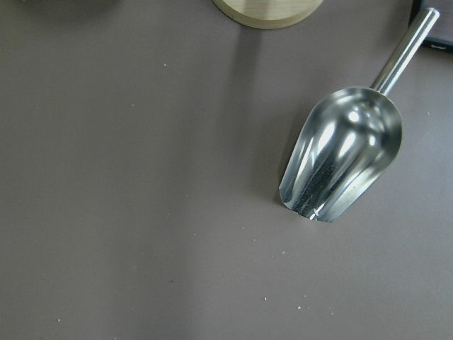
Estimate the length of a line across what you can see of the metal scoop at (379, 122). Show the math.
Physical span ~ 8.0 cm
Opposite edges: (340, 90), (401, 141)
Span in the image = sqrt((401 - 340)**2 + (141 - 90)**2) = 80 px
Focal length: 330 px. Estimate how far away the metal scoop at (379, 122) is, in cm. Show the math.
Depth = focal length * physical span / span in the image = 330 * 8.0 / 80 = 33.0 cm
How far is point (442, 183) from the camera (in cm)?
37.0
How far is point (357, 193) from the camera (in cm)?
34.3
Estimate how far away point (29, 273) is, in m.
0.358
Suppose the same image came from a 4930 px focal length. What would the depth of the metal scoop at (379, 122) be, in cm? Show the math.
Depth = focal length * physical span / span in the image = 4930 * 8.0 / 80 = 493.0 cm
